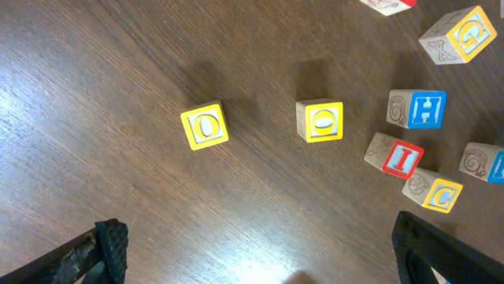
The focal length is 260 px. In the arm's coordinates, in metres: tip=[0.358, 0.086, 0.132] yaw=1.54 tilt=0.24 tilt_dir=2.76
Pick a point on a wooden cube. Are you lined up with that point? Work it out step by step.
Wooden cube: at (462, 32)
Spot straight below the gripper: (237, 143)
Error right in the image ~ 0.171 m
Error up in the image ~ 0.094 m
Image right, in the arm's axes = (cos(yaw), sin(yaw)) = (cos(1.54), sin(1.54)) = (0.031, 1.000)
Image up, in the arm's axes = (-sin(yaw), cos(yaw)) = (-1.000, 0.031)
Move = error right * image right + error up * image up = 0.171 * (0.031, 1.000) + 0.094 * (-1.000, 0.031) = (-0.089, 0.174) m
Goal = tip + move = (0.358, 0.086) + (-0.089, 0.174) = (0.269, 0.260) m
Distance to move = sqrt((-0.089)**2 + 0.174**2) = 0.195 m
Lined up (within 0.02 m)? 0.195 >= 0.02, so no
